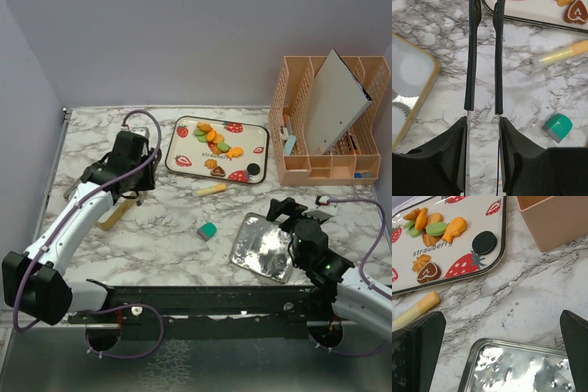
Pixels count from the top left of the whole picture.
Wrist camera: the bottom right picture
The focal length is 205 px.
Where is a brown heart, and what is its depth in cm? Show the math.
Pixel: (429, 273)
Endpoints: (419, 283), (437, 266)
Size in pixels = √((437 - 419)² + (283 - 266)²) = 25 px
True size ≈ 4.7 cm
Depth = focal length · true size / size in pixels = 205 · 4.7 / 25 = 38.5 cm
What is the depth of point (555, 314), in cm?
26.2
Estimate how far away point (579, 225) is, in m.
0.276
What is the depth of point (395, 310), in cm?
39.8
